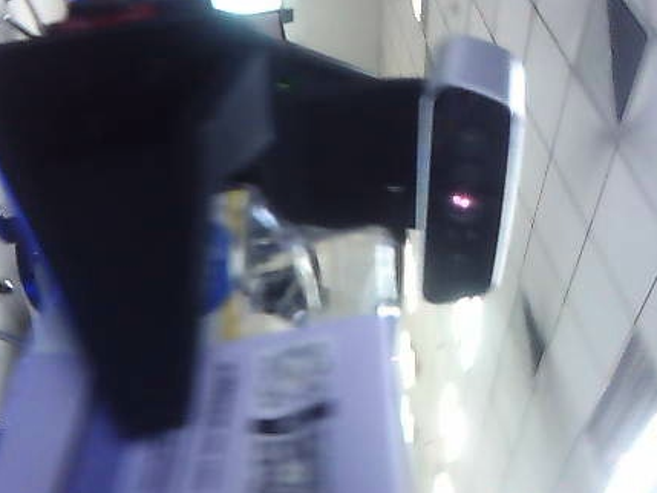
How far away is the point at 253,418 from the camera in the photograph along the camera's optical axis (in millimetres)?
107

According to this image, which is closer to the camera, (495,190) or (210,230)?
(210,230)

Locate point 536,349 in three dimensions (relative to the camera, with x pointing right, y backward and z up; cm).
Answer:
(99.0, -334.3, -49.4)

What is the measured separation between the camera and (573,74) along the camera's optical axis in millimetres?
2704

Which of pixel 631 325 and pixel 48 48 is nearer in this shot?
pixel 48 48

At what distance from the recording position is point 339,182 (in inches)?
8.17

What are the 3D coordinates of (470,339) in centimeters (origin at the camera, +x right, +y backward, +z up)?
(82.1, -403.1, -53.6)

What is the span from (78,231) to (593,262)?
284.4 cm

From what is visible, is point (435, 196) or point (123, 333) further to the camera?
point (435, 196)

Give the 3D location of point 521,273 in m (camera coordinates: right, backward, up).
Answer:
(0.923, -3.368, -0.130)

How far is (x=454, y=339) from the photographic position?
4140 millimetres

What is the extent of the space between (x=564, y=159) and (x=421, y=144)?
2.84 meters

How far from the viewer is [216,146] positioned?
0.478ft

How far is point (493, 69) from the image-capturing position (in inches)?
7.38

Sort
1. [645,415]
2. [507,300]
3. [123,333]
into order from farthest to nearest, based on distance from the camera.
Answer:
1. [507,300]
2. [645,415]
3. [123,333]

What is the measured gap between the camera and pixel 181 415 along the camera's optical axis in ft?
0.34

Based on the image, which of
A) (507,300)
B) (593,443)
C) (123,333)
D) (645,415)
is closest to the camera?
(123,333)

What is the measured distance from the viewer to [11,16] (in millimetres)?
2204

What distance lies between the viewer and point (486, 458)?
13.650ft

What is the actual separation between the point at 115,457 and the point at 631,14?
2.55 m

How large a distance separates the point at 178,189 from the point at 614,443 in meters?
2.98

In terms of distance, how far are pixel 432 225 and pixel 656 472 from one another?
8.858 ft

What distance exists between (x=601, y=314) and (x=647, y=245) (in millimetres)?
433
